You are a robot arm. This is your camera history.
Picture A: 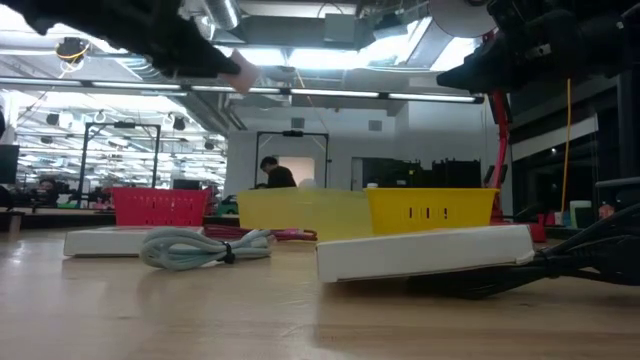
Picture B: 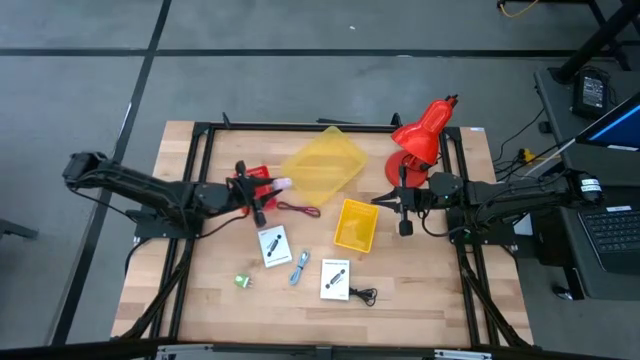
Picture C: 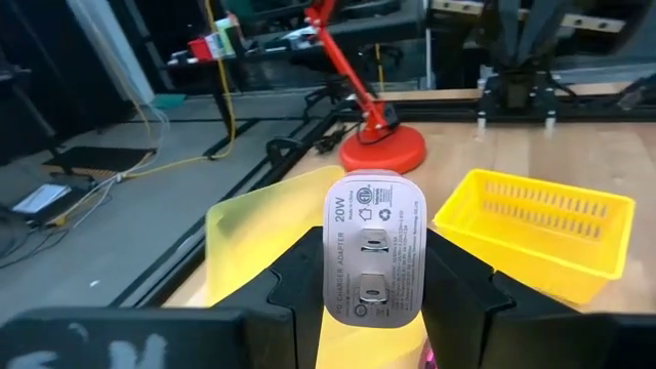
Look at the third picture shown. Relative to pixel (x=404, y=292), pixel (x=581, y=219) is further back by 24.6 cm.
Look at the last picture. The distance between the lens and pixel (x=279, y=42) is 209.1 cm.
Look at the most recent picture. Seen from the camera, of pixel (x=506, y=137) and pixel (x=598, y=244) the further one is pixel (x=506, y=137).
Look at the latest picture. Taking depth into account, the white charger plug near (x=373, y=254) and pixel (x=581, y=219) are 34.8 cm apart.
